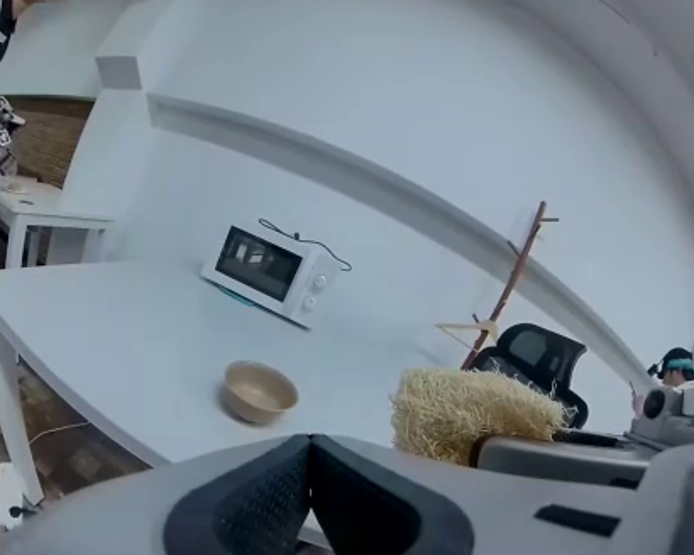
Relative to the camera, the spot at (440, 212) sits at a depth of 125.9 centimeters.
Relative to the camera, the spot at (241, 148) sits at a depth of 121.6 centimeters.
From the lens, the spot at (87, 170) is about 101.0 centimeters away.
